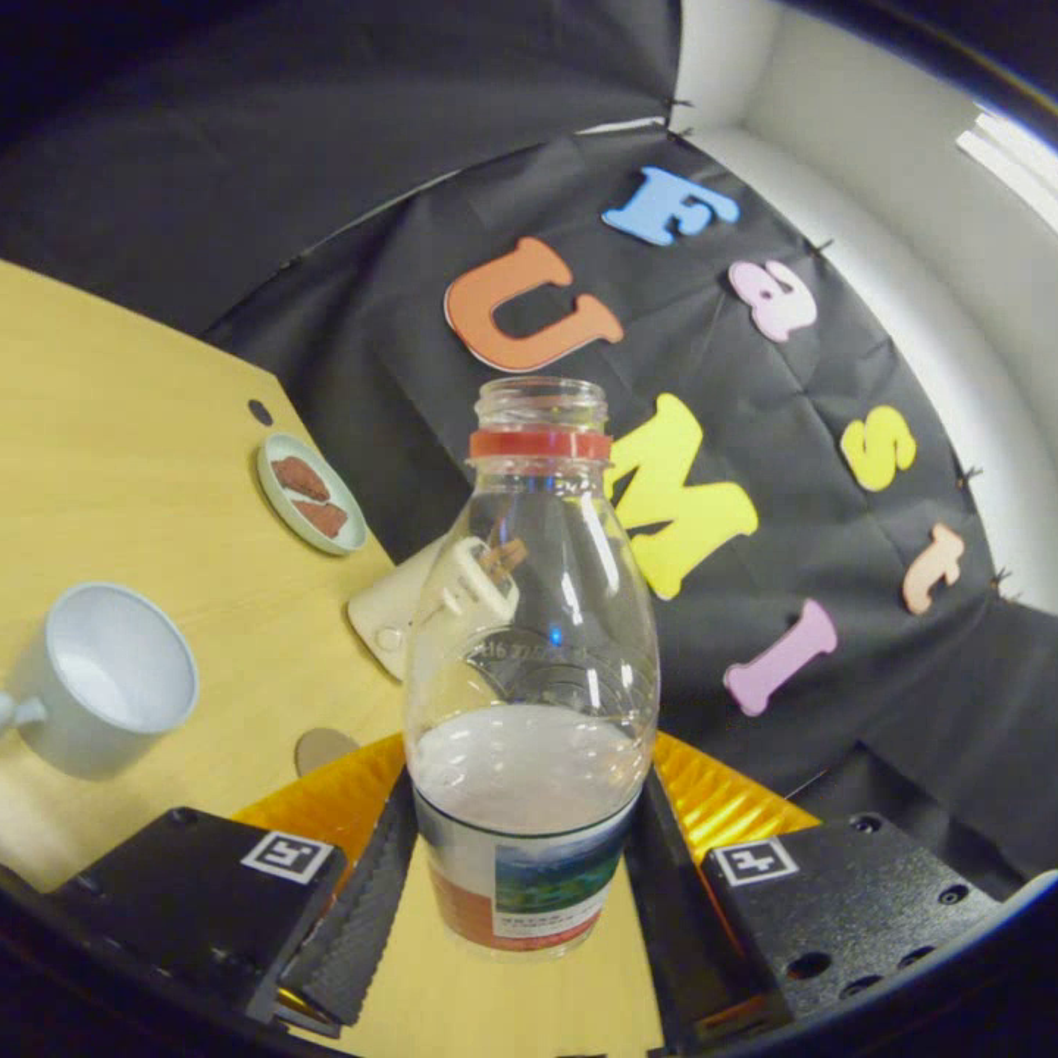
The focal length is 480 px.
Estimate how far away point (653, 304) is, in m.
0.850
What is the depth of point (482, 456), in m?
0.101
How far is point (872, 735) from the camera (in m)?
0.881
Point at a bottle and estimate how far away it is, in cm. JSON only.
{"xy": [531, 685], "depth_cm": 9.2}
